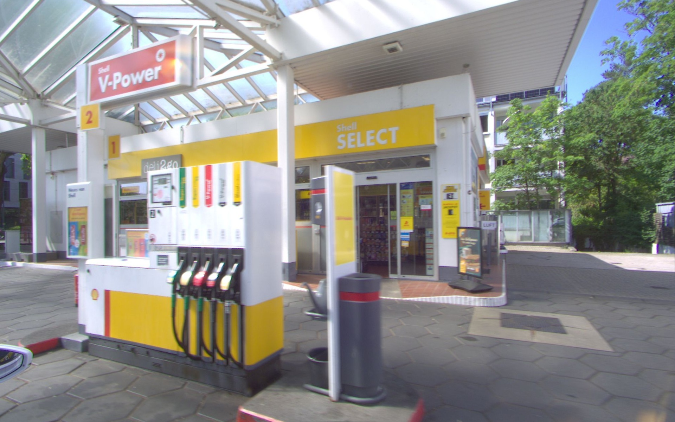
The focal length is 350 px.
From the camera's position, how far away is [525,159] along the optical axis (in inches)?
772

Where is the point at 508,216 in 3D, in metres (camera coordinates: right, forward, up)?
(10.23, 20.66, 0.03)

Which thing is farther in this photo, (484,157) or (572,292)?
(484,157)

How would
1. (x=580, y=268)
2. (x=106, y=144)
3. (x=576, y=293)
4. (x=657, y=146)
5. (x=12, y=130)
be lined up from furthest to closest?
(x=657, y=146)
(x=12, y=130)
(x=580, y=268)
(x=576, y=293)
(x=106, y=144)

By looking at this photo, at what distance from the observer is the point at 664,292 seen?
7.45 m

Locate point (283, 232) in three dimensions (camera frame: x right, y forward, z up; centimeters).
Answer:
(-52, 329, -14)

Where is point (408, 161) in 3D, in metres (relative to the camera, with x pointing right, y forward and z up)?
(1.89, 9.26, 1.44)

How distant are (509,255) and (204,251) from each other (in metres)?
14.3

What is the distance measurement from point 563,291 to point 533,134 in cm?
1511

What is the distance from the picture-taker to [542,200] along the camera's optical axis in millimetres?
23416

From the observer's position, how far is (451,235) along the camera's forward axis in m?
7.34

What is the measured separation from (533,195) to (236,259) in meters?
23.0

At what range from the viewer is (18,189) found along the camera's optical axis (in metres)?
61.5

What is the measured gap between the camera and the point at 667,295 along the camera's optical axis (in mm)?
6869

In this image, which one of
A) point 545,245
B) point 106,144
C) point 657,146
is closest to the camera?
point 106,144

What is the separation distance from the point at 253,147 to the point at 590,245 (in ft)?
105

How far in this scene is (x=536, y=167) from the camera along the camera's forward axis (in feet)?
63.0

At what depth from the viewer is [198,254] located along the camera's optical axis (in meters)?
3.16

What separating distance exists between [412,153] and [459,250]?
7.47 ft

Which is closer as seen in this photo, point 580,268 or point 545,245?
point 580,268

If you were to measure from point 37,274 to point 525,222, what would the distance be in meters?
22.3

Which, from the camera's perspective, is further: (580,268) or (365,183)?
(580,268)

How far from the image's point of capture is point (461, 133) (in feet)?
23.8
